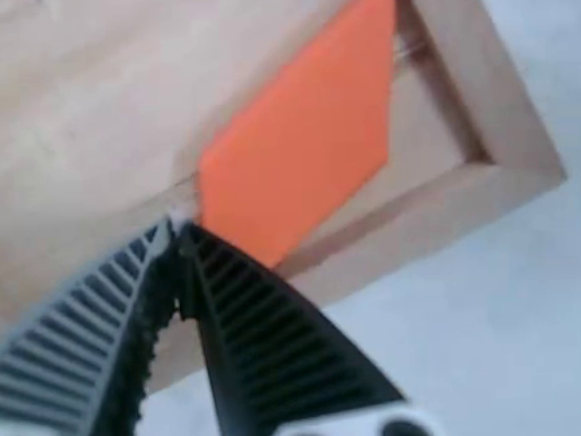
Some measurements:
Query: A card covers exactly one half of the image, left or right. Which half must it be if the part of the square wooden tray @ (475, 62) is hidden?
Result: right
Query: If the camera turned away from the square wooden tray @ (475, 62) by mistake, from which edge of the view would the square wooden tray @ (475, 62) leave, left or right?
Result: right
